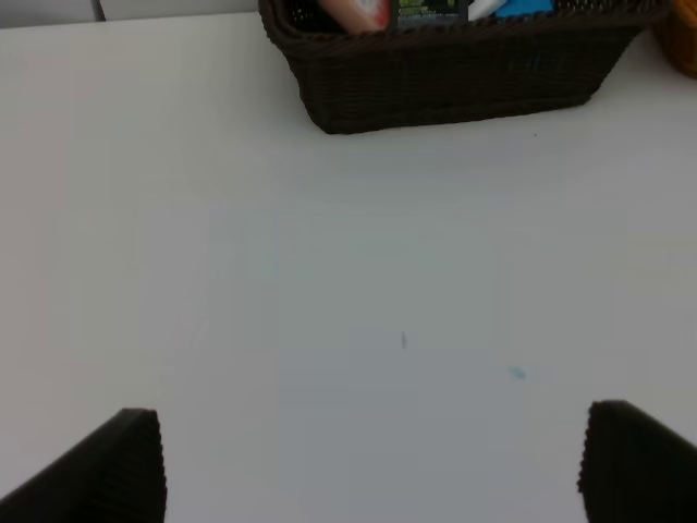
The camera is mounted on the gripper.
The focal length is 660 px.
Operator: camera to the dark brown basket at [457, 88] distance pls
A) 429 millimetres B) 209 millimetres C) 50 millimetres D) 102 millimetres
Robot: A) 429 millimetres
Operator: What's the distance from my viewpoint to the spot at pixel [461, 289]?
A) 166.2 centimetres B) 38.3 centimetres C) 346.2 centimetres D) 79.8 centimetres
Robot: B) 38.3 centimetres
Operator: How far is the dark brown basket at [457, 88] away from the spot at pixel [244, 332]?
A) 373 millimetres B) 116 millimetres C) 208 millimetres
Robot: C) 208 millimetres
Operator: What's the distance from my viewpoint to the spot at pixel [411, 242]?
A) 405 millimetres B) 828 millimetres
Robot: A) 405 millimetres
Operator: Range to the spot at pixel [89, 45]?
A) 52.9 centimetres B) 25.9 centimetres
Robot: A) 52.9 centimetres
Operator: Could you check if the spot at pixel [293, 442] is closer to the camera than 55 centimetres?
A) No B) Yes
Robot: B) Yes
